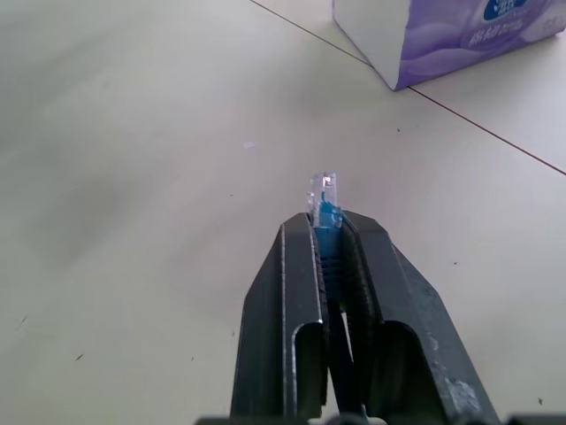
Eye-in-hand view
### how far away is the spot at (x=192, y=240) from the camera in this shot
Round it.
19 cm

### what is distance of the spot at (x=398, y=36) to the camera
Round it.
20 cm

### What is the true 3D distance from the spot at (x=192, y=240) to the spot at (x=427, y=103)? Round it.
17 cm

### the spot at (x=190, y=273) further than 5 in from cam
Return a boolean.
True

